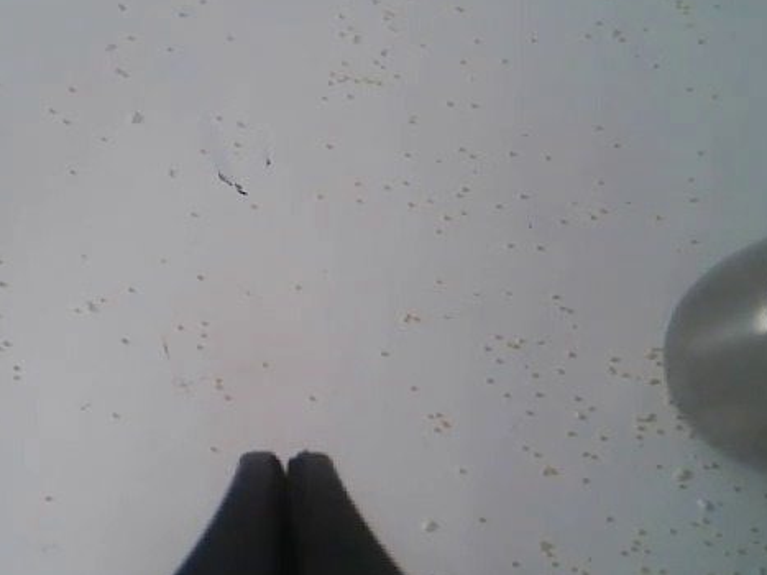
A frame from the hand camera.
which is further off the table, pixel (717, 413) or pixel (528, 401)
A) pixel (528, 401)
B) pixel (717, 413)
B

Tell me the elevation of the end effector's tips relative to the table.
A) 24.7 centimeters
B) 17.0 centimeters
B

